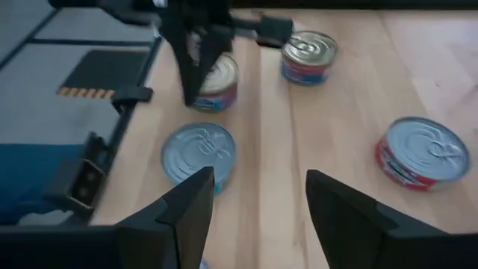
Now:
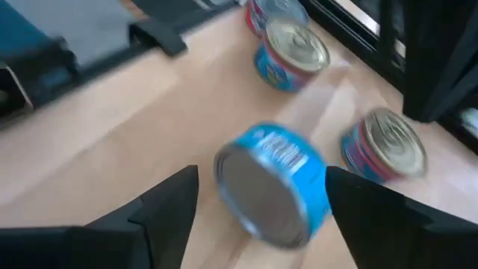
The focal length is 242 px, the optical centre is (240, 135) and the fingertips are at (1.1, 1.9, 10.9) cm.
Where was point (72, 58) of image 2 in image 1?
[102, 140]
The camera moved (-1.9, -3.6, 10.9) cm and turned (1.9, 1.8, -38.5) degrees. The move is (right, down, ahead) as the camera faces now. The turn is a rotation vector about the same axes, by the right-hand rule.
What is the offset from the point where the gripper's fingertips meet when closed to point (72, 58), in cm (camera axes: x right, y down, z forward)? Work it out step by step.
Match in image 1: (102, 140)
Lens distortion: small
Corrected for the turn = (102, 140) rotated by (-1.9, -1.8, 38.5) degrees = (118, 57)
Shift in x = 118 - 72 = 46 px
Pixels from centre = 118 - 240 = -122 px
Depth = (focal length * move right - pixels from centre * move ahead) / shift = (242 * (-1.9) - (-122) * 10.9) / 46 = (-459.8 - (-1329.8)) / 46 = 870 / 46 = 18.9 cm
Right of the camera ~ -13.3 cm
Down from the camera ~ -6.1 cm
Offset = (right, down, depth) - fingertips = (-13.3, -6.1, 18.9) - (1.1, 1.9, 10.9) = (-14.4, -8.0, 8.0) cm
Between the fingers? no
